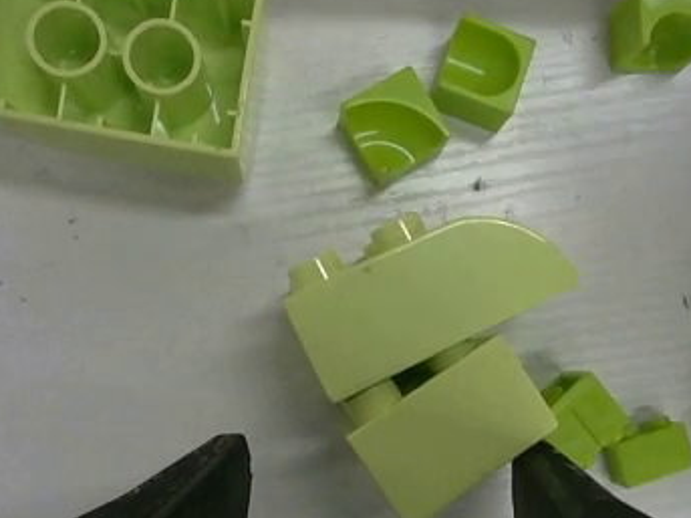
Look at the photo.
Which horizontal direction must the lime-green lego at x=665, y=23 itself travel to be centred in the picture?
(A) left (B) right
(A)
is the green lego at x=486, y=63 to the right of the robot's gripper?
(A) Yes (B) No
(A)
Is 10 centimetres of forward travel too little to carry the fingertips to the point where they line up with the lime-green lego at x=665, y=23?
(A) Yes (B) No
(B)
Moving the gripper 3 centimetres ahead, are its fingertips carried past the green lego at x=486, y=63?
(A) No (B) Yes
(A)
